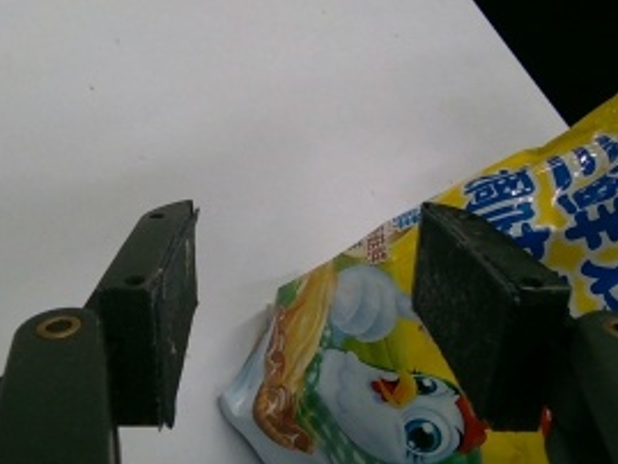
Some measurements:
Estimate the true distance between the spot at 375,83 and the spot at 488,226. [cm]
roughly 31.7 cm

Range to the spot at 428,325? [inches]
roughly 4.1 in

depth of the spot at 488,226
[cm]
roughly 9.6 cm

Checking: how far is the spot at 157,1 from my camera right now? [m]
roughly 0.291 m

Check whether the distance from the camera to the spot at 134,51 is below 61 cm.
yes

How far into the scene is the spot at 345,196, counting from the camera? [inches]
roughly 12.2 in

